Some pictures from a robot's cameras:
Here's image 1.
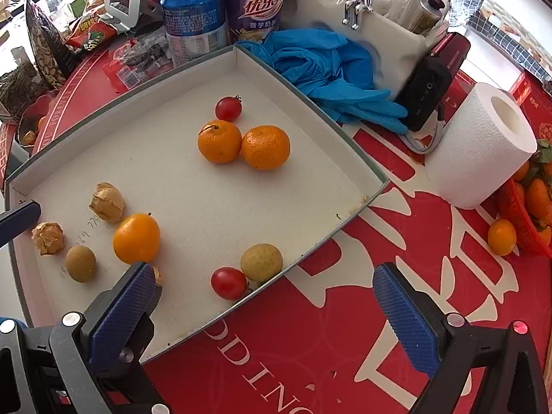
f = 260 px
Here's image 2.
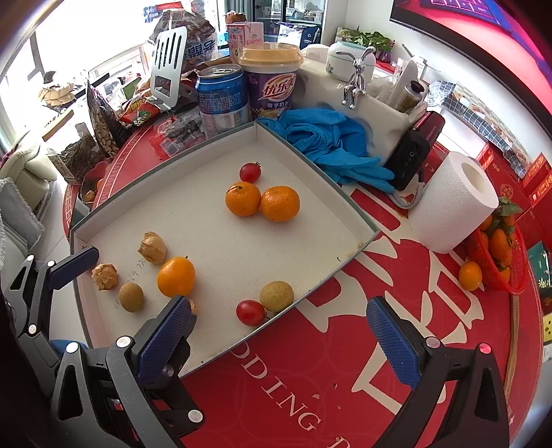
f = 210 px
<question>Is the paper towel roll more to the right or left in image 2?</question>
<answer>right</answer>
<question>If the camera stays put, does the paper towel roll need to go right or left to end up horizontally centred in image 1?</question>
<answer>left</answer>
